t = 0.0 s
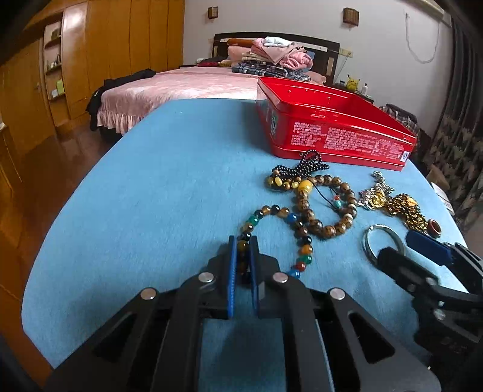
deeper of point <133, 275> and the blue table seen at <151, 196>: the blue table seen at <151, 196>
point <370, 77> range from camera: 1447mm
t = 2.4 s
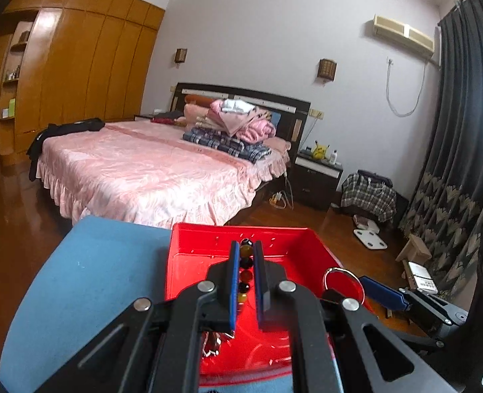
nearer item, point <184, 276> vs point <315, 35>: point <184, 276>
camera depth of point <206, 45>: 2297mm
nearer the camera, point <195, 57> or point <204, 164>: point <204, 164>
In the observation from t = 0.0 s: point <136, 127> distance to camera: 272mm
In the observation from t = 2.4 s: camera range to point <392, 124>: 1706mm
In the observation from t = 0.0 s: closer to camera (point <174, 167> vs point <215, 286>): point <215, 286>
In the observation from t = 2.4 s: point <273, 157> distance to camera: 1739mm
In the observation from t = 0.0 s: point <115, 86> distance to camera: 1058mm
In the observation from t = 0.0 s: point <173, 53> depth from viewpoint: 2451mm
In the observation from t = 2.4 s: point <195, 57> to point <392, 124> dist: 2728mm
